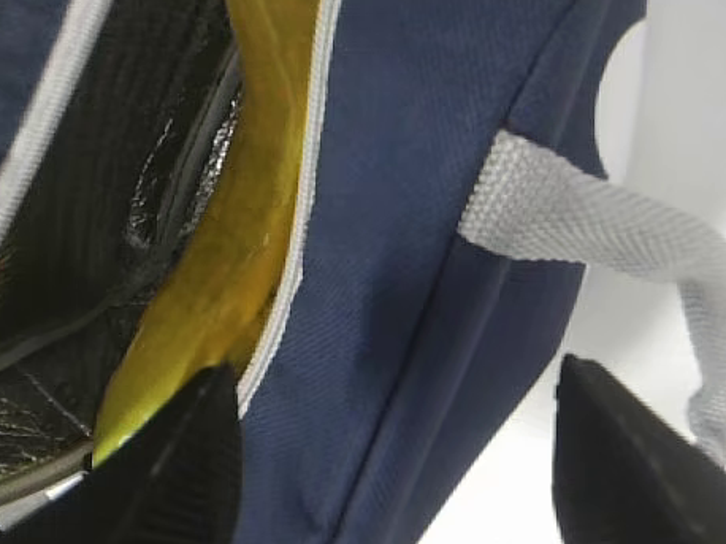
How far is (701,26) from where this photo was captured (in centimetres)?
27.0

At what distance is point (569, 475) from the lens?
0.109 metres

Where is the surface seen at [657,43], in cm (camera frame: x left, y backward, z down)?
(-10.7, -27.9, -8.3)

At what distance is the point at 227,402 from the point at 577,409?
4.8 centimetres

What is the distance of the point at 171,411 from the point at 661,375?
22.0cm

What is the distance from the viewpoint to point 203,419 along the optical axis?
0.334 feet

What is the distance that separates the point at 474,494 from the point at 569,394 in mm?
228

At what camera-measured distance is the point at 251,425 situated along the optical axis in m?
0.143

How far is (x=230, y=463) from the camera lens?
0.113 m

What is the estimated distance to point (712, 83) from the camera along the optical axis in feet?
0.878

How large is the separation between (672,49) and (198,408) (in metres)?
0.239

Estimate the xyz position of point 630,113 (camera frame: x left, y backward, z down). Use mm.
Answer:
(-98, -282, -58)

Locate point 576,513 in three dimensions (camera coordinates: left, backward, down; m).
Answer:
(-0.029, -0.107, 0.033)

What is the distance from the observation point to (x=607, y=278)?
0.287 metres

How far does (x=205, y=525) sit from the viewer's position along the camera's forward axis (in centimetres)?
10.2

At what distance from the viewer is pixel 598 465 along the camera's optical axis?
0.097m

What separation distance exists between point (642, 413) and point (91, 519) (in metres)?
0.066

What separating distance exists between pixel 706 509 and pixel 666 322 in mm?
212
